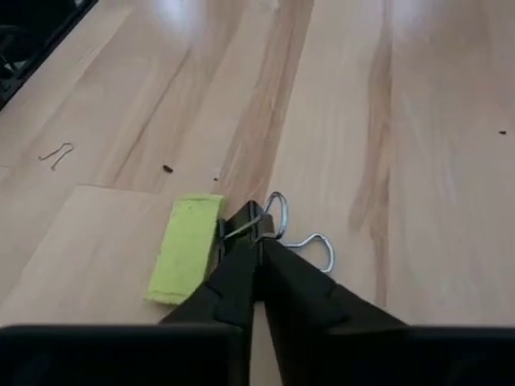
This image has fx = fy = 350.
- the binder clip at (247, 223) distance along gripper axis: 2.3 cm
